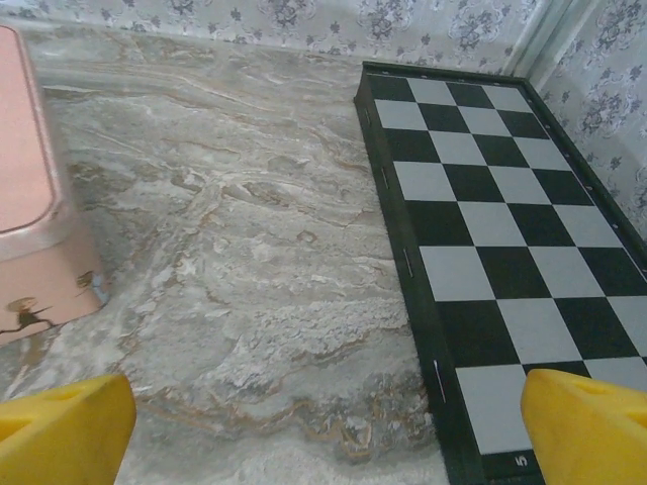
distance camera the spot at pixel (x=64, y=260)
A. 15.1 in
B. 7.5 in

B

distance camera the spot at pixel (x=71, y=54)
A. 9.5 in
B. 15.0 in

B

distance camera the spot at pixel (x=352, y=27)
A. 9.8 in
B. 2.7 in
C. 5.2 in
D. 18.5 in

D

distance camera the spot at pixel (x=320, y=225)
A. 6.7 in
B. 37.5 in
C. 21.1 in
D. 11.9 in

D

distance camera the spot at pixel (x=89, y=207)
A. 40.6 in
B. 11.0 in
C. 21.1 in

B

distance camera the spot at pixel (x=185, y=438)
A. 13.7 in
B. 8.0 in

B

